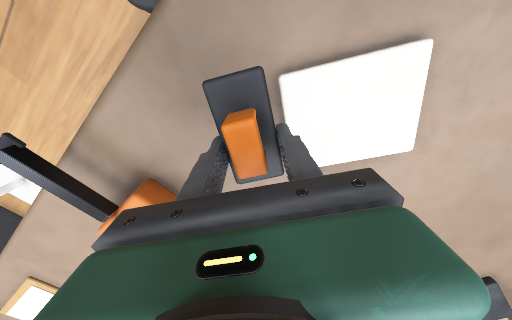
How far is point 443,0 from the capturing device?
18.1 centimetres

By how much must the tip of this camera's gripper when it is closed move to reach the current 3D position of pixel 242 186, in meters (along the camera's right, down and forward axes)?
(-0.018, 0.063, 0.112)

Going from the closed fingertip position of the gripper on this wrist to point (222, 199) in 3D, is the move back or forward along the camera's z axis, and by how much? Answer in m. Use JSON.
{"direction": "back", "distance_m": 0.110}

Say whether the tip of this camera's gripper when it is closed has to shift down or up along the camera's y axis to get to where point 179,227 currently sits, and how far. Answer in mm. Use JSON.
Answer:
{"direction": "down", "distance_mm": 44}

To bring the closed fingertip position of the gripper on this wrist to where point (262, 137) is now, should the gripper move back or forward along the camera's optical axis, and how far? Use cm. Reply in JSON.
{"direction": "back", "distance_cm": 2.6}

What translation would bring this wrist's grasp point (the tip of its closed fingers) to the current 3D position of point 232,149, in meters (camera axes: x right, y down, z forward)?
(-0.012, 0.013, -0.060)

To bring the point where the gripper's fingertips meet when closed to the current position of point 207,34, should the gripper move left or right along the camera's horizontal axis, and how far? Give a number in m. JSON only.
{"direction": "left", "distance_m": 0.050}

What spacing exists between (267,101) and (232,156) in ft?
0.18

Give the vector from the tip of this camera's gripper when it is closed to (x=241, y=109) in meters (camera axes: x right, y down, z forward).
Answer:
(-0.008, -0.021, -0.037)

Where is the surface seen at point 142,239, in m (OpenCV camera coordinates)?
(-0.041, 0.028, 0.065)

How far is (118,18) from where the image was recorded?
83.9cm

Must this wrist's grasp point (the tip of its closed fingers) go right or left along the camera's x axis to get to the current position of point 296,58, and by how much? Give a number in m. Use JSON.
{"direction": "right", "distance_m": 0.051}

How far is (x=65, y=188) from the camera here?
0.776 ft

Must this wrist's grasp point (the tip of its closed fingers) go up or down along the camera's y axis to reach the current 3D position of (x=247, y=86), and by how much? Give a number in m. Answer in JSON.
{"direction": "up", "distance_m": 0.037}

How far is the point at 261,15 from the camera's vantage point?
0.19 m

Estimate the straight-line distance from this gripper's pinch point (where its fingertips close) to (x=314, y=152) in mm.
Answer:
103

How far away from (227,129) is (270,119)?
1.88 inches

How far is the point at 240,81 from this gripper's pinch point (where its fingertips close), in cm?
6.2

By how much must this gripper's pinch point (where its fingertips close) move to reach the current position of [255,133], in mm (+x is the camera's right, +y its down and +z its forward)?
(4, 2, -65)

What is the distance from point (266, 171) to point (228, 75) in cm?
7.8
